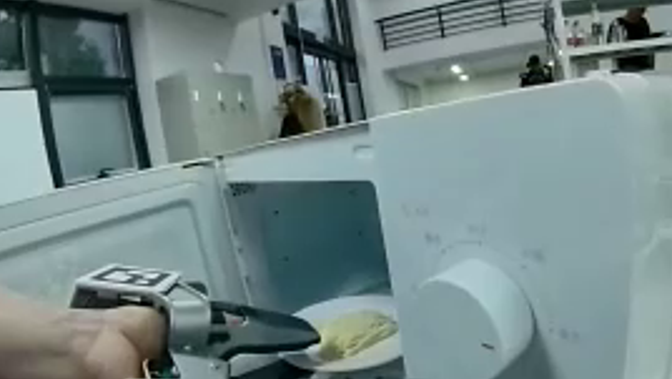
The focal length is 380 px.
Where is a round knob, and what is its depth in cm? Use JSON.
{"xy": [472, 320], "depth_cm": 10.2}
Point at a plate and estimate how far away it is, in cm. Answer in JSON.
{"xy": [364, 362], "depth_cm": 29.6}
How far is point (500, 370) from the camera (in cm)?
9.9
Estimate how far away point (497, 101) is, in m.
0.10
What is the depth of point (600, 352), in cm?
8.8
